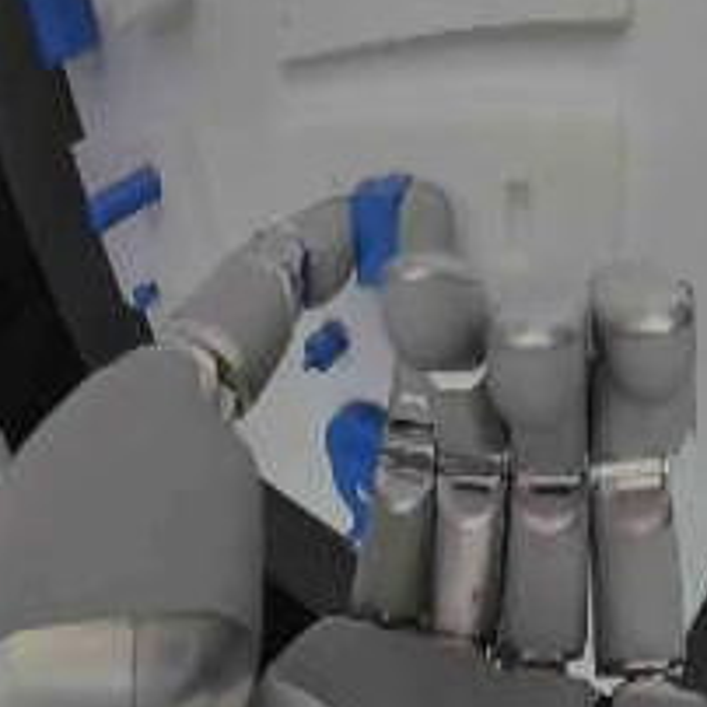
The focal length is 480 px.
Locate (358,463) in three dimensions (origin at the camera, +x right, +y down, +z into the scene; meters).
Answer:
(0.002, 0.039, 0.210)

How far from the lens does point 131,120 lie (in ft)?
0.771

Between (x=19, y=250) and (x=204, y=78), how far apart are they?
0.589 meters

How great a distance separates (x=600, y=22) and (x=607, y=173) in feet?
0.093

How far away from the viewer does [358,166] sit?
14.5 centimetres

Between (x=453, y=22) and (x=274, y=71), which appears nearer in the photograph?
(x=453, y=22)

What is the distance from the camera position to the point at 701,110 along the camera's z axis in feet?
0.278

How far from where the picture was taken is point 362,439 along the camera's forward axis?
0.205 m

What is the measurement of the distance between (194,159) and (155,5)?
0.061 meters

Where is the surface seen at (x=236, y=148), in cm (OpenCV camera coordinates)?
(-4.9, -6.9, 19.0)

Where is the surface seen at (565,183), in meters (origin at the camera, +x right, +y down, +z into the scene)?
(0.052, -0.033, 0.108)

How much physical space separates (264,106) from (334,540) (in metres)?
0.238

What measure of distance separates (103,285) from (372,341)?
1.104 feet

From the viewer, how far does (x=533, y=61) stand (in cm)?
10.5

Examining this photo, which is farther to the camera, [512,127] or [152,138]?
[152,138]

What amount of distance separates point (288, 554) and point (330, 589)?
0.163 ft

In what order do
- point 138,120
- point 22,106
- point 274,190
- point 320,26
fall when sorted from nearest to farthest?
point 320,26, point 274,190, point 138,120, point 22,106

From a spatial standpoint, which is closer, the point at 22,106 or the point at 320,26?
the point at 320,26

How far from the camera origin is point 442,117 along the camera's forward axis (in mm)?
121

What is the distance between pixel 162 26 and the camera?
184 mm

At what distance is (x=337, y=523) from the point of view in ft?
0.975

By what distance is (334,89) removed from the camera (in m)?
0.147

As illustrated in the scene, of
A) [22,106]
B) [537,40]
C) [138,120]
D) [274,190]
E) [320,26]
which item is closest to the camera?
[537,40]
